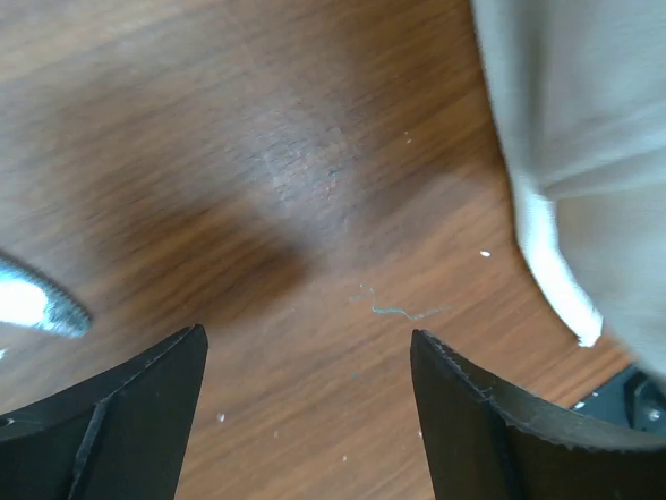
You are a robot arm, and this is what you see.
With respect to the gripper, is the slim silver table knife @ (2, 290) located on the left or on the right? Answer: left
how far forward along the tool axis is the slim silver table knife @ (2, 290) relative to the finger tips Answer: 0.9 centimetres
